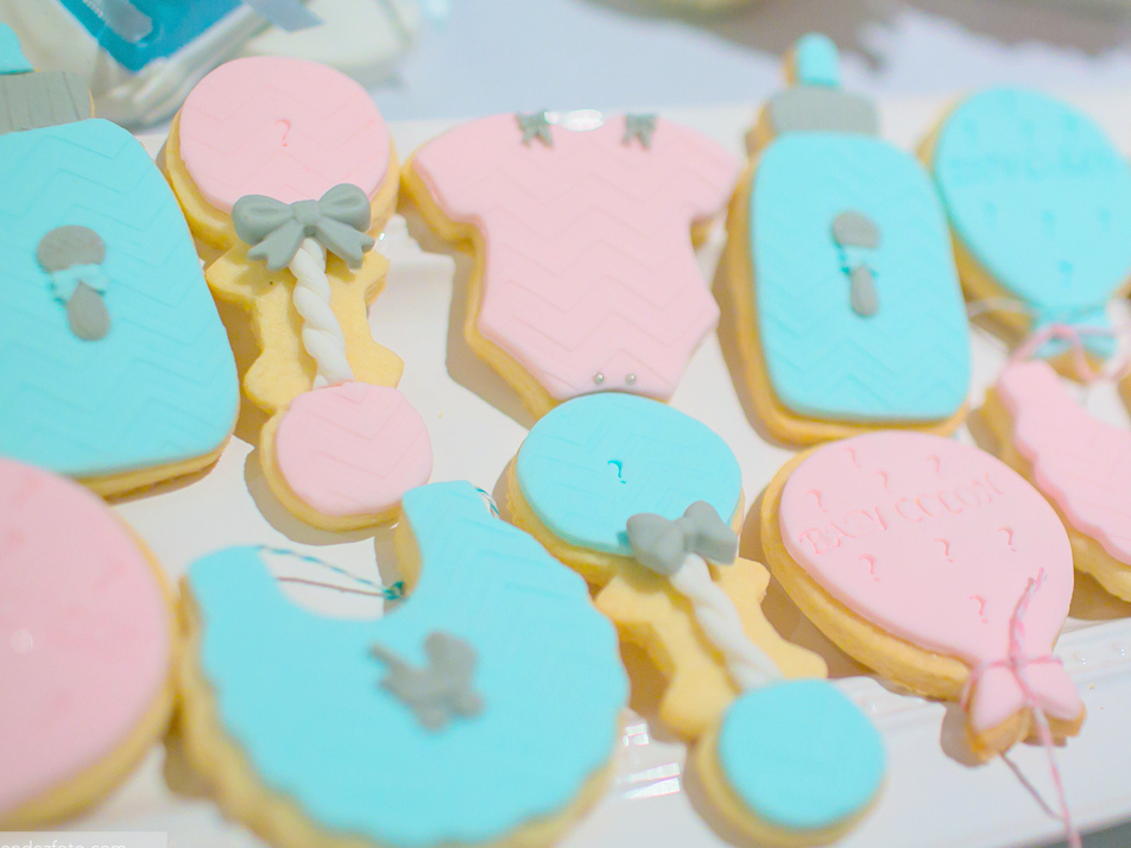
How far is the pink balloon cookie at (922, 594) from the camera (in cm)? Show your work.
Endpoints: (773, 477), (1082, 725)
Real span ≈ 8.9 cm
Span in pixels = √((1082 − 773)² + (725 − 477)²) = 396 px
Focal length ≈ 1900 px
Depth = focal length × real span / span in pixels = 1900 × 8.9 / 396 = 42.7 cm
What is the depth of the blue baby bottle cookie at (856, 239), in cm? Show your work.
Endpoints: (808, 33), (857, 434)
Real span ≈ 10.0 cm
Span in pixels = √((857 − 808)² + (434 − 33)²) = 404 px
Depth = focal length × real span / span in pixels = 1900 × 10.0 / 404 = 47.0 cm
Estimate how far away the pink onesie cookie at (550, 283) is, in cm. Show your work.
Endpoints: (401, 179), (736, 179)
Real span ≈ 8.1 cm
Span in pixels = 736 − 401 = 335 px
Depth = focal length × real span / span in pixels = 1900 × 8.1 / 335 = 45.9 cm
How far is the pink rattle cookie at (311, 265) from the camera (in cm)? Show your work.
Endpoints: (239, 59), (391, 521)
Real span ≈ 11.1 cm
Span in pixels = √((391 − 239)² + (521 − 59)²) = 486 px
Depth = focal length × real span / span in pixels = 1900 × 11.1 / 486 = 43.4 cm
